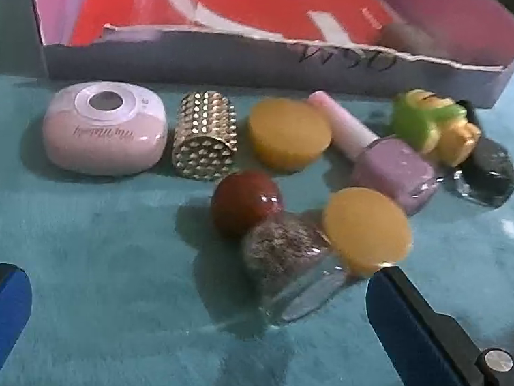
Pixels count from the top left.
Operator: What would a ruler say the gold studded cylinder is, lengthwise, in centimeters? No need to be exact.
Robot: The length of the gold studded cylinder is about 4 cm.
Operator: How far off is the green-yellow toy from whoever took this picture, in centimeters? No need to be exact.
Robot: The green-yellow toy appears at a camera distance of 18 cm.
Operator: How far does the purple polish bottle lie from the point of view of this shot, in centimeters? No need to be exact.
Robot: The purple polish bottle has a depth from the camera of 17 cm.
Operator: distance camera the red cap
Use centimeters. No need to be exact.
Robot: The photo places the red cap at a depth of 14 cm.
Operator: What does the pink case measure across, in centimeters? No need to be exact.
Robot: To grasp the pink case, the gripper must open about 5 cm.
